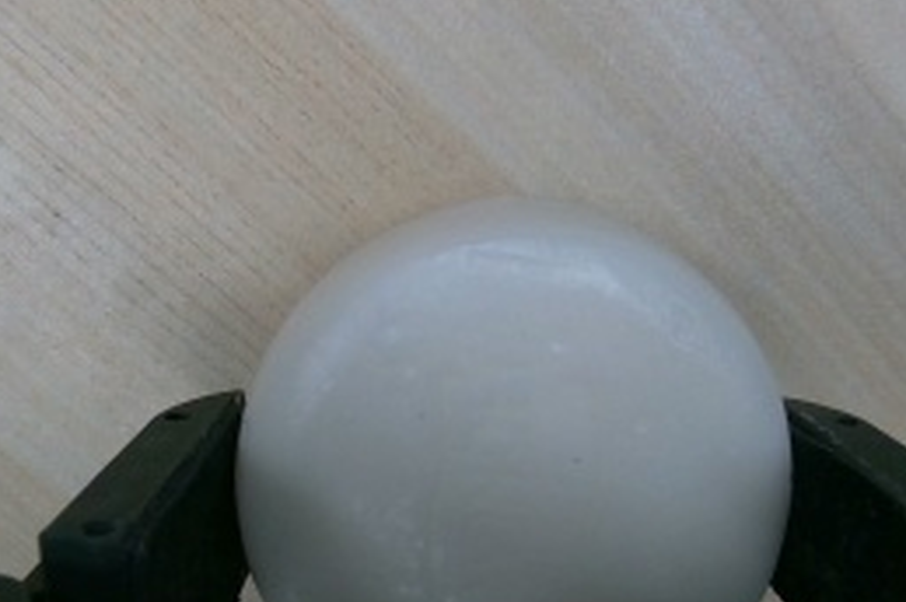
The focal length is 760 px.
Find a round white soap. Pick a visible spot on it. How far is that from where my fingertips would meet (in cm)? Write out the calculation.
Where the fingertips would meet: pixel (496, 439), depth ~ 11.2 cm
Round white soap: pixel (515, 463), depth ~ 7.3 cm
Ahead = object depth - fingertip depth = 7.3 - 11.2 = -3.9 cm
Right of the fingertips ~ -0.1 cm
Down from the fingertips ~ 0.0 cm
Straight-line distance = sqrt(ahead**2 + right**2 + down**2) = sqrt((-3.9)**2 + (-0.1)**2 + 0.0**2) = 3.9 cm
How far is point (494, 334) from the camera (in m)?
0.072
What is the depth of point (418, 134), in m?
0.108
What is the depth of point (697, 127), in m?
0.109
